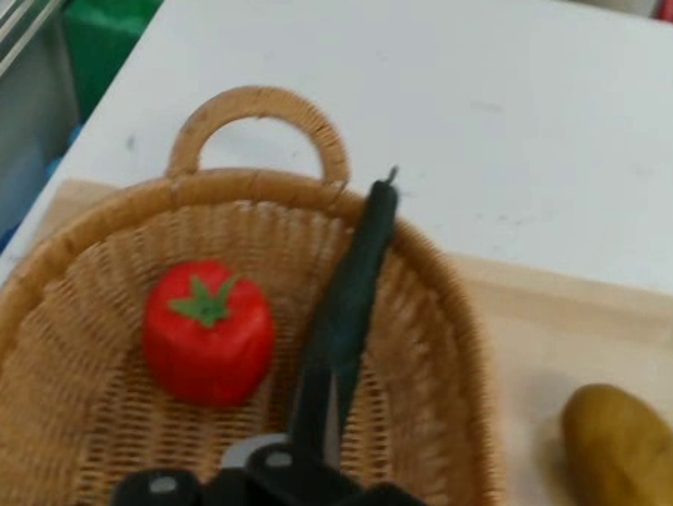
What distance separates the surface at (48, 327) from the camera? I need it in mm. 508
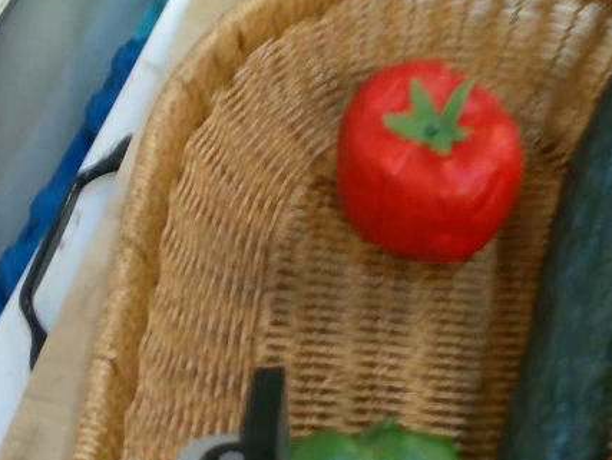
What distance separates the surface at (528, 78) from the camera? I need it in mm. 412
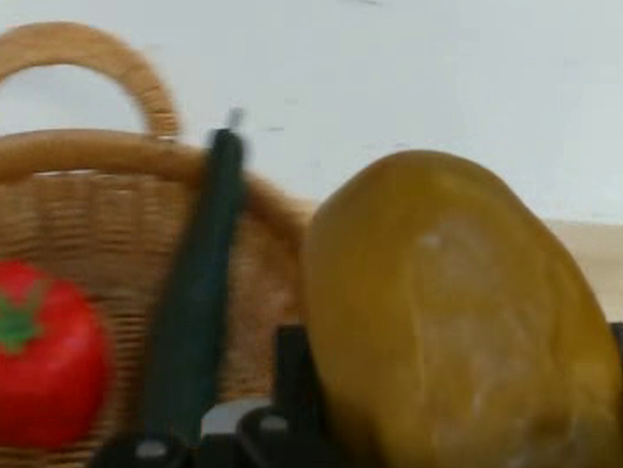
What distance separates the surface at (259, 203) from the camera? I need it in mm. 474
